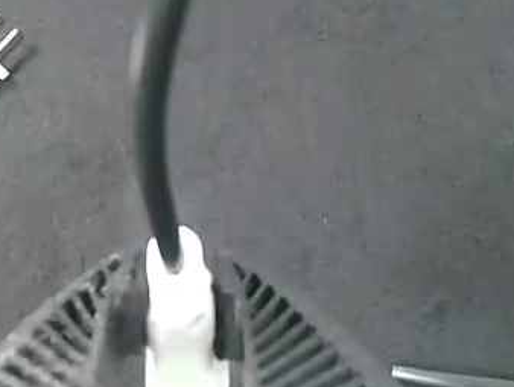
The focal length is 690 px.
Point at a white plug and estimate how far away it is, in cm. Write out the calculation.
Pixel: (187, 377)
Opposite edges: (148, 318), (215, 318)
Span in pixels = 215 − 148 = 67 px
Real span ≈ 1.2 cm
Depth = focal length × real span / span in pixels = 690 × 1.2 / 67 = 12.4 cm
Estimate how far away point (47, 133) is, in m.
0.264
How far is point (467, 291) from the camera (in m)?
0.217
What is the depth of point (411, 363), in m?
0.213
